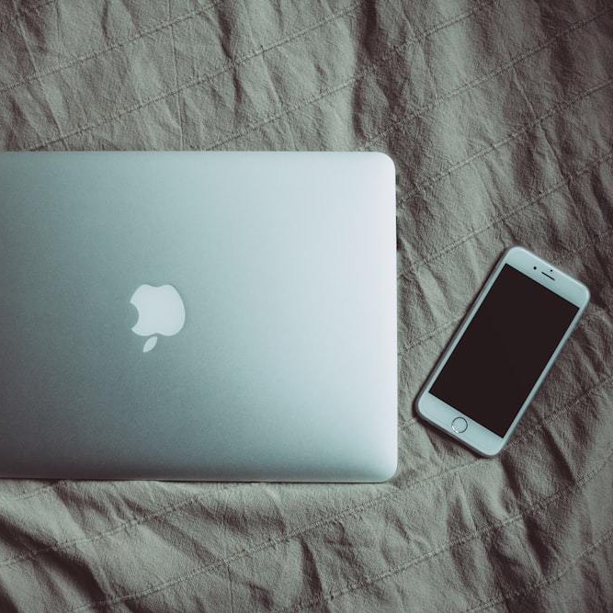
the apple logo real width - 3.7 centimeters
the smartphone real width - 6.8 centimeters
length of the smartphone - 14.0 centimeters
